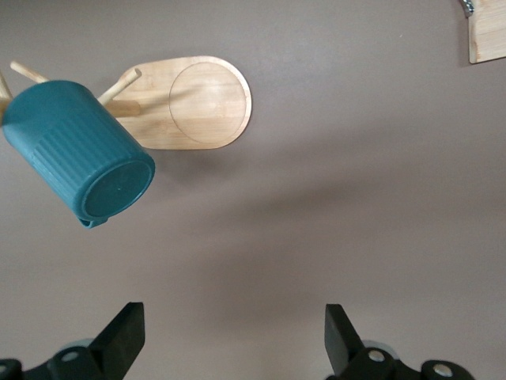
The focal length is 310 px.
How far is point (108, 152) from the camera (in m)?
0.25
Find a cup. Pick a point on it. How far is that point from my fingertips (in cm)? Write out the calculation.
Where the fingertips would meet: at (236, 309), depth ≈ 16.4 cm
Cup: at (67, 136), depth ≈ 24.4 cm
Forward = object depth − fingertip depth = 24.4 − 16.4 = 8.0 cm
Right of the fingertips ≈ -14.0 cm
Down from the fingertips ≈ -10.8 cm
Distance = √(forward² + right² + down²) = √(8.0² + (-14.0)² + (-10.8)²) = 19.4 cm
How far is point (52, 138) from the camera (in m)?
0.24
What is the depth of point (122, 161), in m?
0.26
